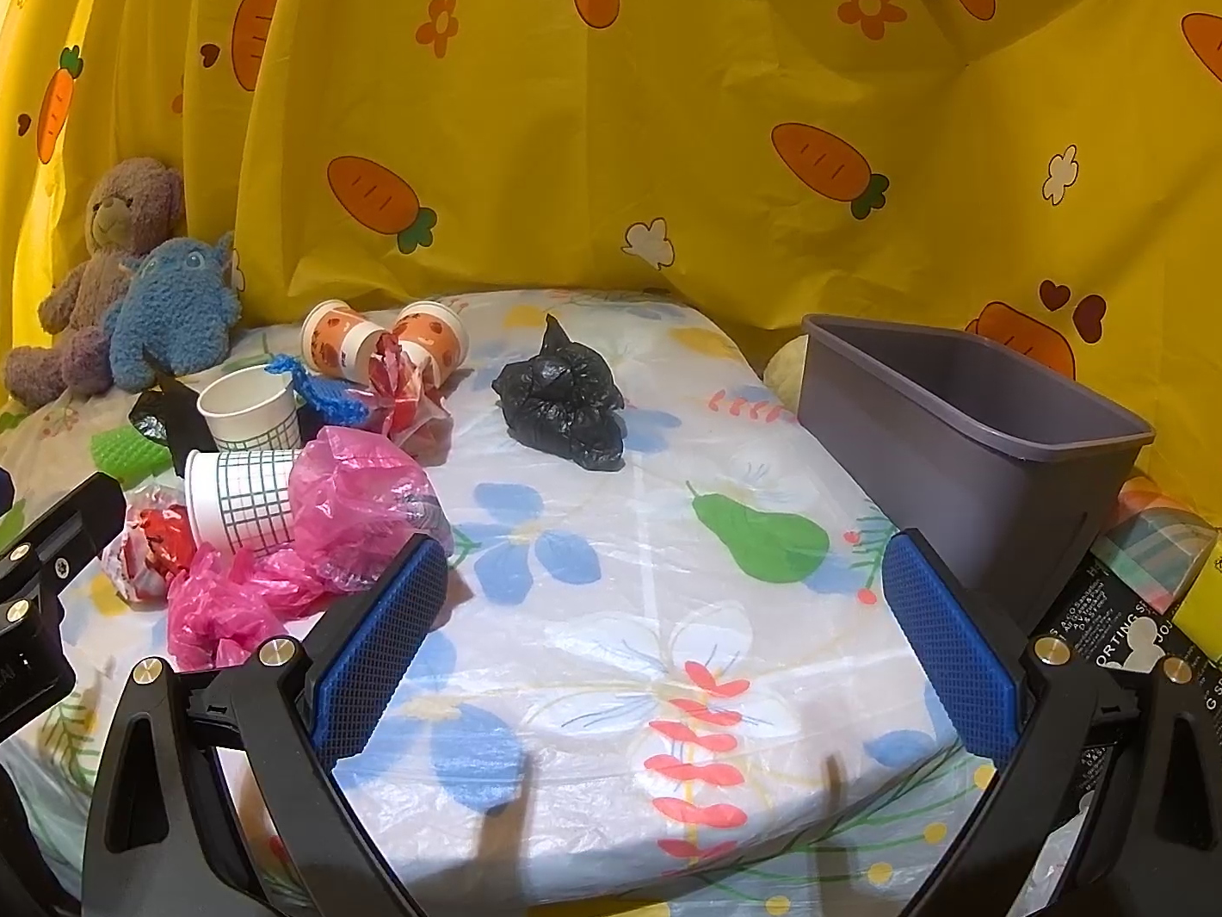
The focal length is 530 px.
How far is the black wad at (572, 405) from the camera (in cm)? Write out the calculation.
True size ≈ 7.4 cm
Opposite edges: (537, 449), (606, 363)
Apparent size = √((606 - 537)² + (449 - 363)²) = 110 px
Distance = focal length × true size / apparent size = 530 × 7.4 / 110 = 35.7 cm
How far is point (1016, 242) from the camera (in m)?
0.482
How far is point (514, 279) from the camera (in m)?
0.609
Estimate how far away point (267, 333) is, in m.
0.512
